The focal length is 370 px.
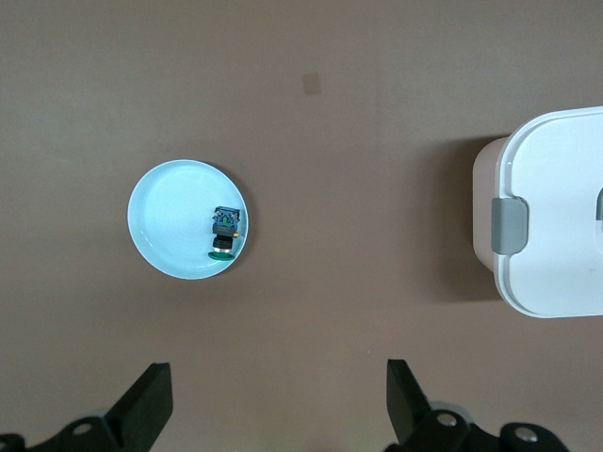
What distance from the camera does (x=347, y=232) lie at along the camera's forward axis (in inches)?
22.43

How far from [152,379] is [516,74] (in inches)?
23.37

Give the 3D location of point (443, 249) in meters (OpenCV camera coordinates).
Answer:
(0.217, 0.030, 0.570)

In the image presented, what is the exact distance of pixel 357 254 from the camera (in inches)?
22.69

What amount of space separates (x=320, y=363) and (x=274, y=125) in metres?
0.393

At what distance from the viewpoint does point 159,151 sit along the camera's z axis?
554 mm

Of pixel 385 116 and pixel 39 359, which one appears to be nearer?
pixel 385 116

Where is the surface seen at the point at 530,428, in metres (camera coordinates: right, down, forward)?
(0.060, 0.053, 0.095)

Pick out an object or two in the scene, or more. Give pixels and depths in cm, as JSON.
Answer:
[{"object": "box", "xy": [555, 217], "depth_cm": 40.0}, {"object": "blue plate", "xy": [170, 217], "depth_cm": 57.3}]

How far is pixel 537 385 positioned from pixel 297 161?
54.8cm

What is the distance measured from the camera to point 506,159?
1.281ft

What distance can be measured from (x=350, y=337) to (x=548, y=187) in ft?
1.187

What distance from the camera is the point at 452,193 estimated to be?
0.553 metres

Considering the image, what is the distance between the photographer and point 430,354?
1.988 feet

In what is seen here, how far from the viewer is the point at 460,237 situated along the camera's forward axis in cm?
56.6

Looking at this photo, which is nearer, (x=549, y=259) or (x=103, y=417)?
(x=103, y=417)

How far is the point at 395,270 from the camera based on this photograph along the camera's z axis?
58.0 centimetres

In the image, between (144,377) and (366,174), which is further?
(366,174)
